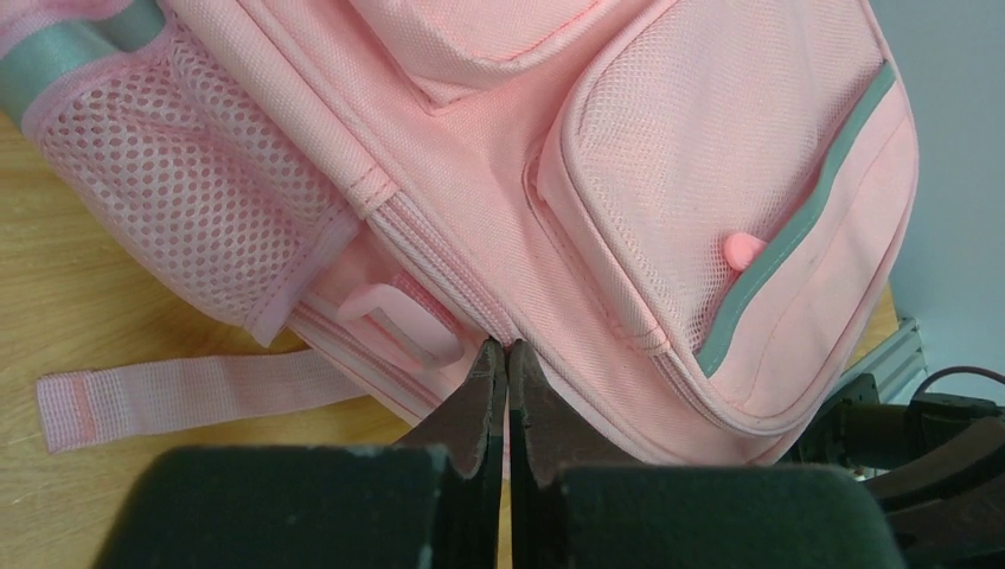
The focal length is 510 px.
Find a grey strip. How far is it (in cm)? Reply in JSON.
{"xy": [75, 42], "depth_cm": 11.1}
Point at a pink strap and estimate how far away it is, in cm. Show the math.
Pixel: (168, 396)
Edge pixels: (194, 358), (206, 425)
Size in the image = sqrt((206 - 194)^2 + (425 - 358)^2) = 68 px
True size: about 2.6 cm
Depth = focal length * true size / size in the image = 510 * 2.6 / 68 = 19.5 cm
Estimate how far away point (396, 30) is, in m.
0.118
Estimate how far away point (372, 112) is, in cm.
11.9
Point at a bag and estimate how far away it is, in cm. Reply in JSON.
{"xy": [601, 178], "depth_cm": 14.1}
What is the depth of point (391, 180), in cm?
11.9
